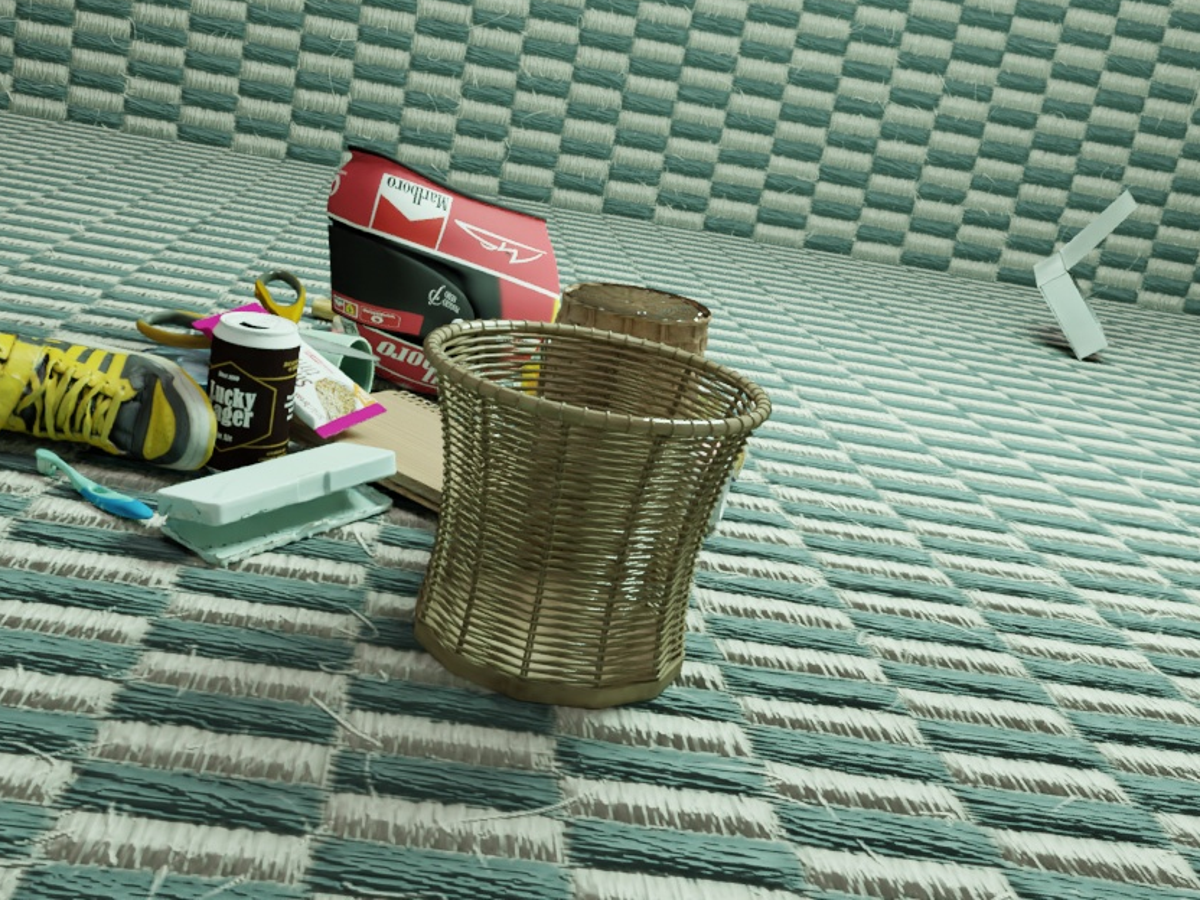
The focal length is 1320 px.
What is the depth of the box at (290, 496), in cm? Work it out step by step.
Edge pixels: (162, 532), (396, 468)
Physical size across the line of sight ~ 18.5 cm
Apparent size = sqrt((396 - 162)**2 + (532 - 468)**2) = 243 px
Depth = focal length * physical size / apparent size = 1320 * 18.5 / 243 = 100.5 cm
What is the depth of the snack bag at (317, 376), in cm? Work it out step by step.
Edge pixels: (223, 312), (356, 425)
Physical size across the line of sight ~ 15.4 cm
Apparent size = sqrt((356 - 223)**2 + (425 - 312)**2) = 175 px
Depth = focal length * physical size / apparent size = 1320 * 15.4 / 175 = 116.2 cm
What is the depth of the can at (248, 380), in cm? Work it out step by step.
Edge pixels: (257, 312), (242, 467)
Physical size across the line of sight ~ 12.8 cm
Apparent size = sqrt((257 - 242)**2 + (467 - 312)**2) = 156 px
Depth = focal length * physical size / apparent size = 1320 * 12.8 / 156 = 108.3 cm
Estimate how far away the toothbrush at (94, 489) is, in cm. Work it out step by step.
Edge pixels: (35, 456), (150, 519)
Physical size across the line of sight ~ 9.9 cm
Apparent size = sqrt((150 - 35)**2 + (519 - 456)**2) = 131 px
Depth = focal length * physical size / apparent size = 1320 * 9.9 / 131 = 99.8 cm
